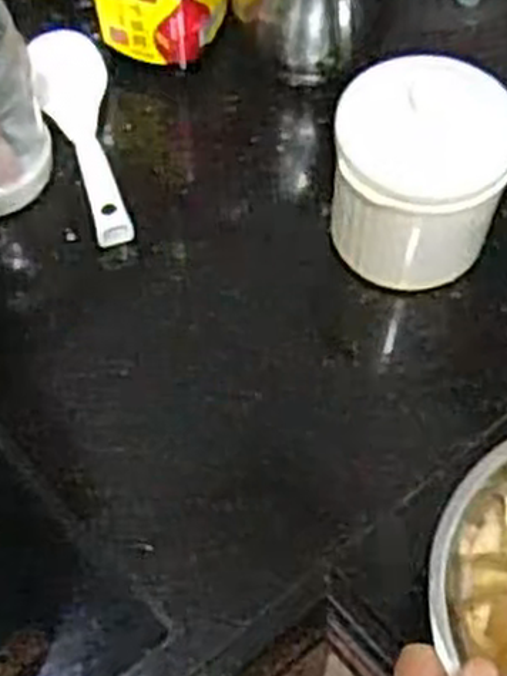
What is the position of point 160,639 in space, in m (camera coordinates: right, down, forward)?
(-0.053, 0.172, 0.591)

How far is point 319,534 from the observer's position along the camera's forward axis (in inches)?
24.20

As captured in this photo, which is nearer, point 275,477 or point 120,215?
point 275,477

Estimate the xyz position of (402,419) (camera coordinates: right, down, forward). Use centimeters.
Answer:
(9.3, 5.1, 67.4)

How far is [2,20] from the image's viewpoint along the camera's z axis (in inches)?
26.73

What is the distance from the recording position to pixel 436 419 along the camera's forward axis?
2.197 ft

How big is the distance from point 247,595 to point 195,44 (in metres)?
0.405

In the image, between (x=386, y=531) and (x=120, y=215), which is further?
(x=120, y=215)

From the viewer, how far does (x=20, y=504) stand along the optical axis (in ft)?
2.021

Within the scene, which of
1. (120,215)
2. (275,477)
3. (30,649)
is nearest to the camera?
(30,649)

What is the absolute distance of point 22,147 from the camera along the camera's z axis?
0.727 meters

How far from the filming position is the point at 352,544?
24.12 inches

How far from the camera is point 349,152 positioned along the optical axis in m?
0.643

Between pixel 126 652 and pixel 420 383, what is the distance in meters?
0.256

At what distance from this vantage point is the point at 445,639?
1.739ft

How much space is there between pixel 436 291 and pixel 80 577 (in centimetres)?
30.0

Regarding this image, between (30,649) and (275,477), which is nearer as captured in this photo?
(30,649)

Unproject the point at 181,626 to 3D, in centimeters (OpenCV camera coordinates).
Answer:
(-4.1, 16.5, 59.5)

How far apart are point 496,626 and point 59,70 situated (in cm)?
49.2

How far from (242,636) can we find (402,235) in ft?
0.933

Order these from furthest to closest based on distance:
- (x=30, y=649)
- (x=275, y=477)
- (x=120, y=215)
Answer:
1. (x=120, y=215)
2. (x=275, y=477)
3. (x=30, y=649)

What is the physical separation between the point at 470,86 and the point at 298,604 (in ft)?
1.059

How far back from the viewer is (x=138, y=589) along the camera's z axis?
0.602 meters
